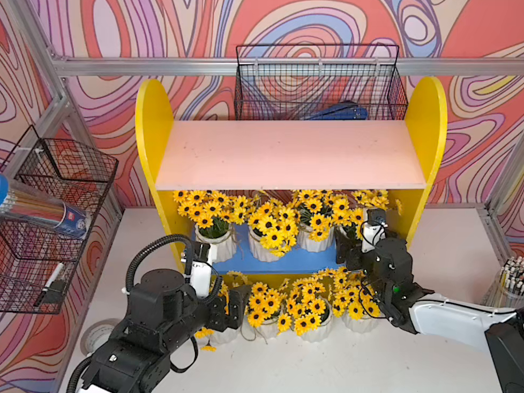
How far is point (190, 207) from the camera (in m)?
0.831
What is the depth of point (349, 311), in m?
0.879
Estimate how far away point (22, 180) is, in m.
0.768
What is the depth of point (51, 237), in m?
0.724
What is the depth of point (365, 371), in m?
0.903
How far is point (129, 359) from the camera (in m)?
0.490
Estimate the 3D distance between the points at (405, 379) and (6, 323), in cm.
84.9
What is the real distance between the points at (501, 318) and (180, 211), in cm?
62.3
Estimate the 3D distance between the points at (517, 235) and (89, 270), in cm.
124.0
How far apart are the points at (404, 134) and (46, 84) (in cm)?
81.8
